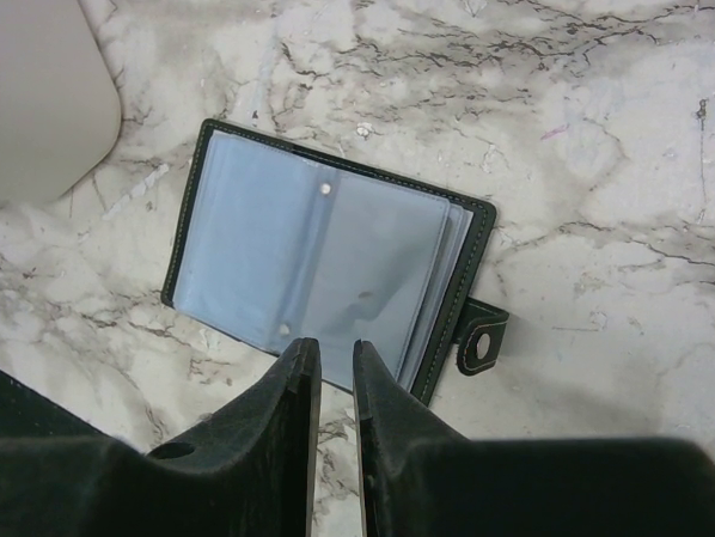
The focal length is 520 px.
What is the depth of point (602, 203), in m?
0.201
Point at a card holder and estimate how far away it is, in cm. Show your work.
Location: (327, 252)
Edge pixels: (319, 339), (370, 169)
Size in the image = sqrt((370 - 319)^2 + (339 - 169)^2) = 177 px
Physical size: about 8.2 cm
Depth = focal length * physical size / size in the image = 520 * 8.2 / 177 = 24.1 cm
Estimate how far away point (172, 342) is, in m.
0.295
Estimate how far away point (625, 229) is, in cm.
19.8
